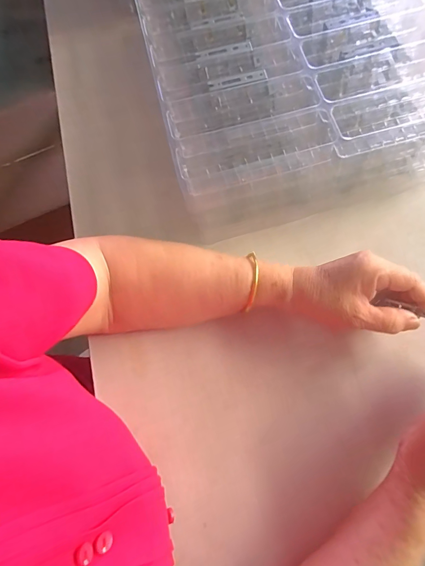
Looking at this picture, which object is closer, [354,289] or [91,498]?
[91,498]

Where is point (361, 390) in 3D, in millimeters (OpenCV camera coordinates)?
(164, 115, 339)

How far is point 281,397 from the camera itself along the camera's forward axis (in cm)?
36.2

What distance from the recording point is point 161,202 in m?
0.473

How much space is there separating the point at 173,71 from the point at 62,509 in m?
0.454

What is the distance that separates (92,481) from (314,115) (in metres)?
0.395

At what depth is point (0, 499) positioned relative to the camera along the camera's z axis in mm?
208

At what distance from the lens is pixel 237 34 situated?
0.434 meters

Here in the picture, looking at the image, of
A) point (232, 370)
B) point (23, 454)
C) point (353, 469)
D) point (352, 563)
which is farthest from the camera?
point (232, 370)

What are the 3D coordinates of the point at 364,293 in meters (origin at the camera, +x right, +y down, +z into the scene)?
(0.146, 0.009, 0.298)

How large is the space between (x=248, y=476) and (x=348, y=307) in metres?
0.201

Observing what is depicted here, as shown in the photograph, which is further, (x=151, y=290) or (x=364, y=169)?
(x=364, y=169)

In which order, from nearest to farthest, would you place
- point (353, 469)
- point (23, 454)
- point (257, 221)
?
point (23, 454), point (353, 469), point (257, 221)

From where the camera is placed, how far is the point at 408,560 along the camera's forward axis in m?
0.231

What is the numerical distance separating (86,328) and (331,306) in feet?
0.833

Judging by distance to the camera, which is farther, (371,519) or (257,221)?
(257,221)

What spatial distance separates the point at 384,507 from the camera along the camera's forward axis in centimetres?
26.0

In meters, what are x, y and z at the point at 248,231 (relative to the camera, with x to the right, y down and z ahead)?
(0.053, -0.067, 0.434)

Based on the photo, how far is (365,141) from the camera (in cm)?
36.8

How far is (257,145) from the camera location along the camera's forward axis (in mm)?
379

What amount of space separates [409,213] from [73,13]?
64.3 cm

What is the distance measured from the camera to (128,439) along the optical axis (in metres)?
0.286

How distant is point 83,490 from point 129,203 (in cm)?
34.7
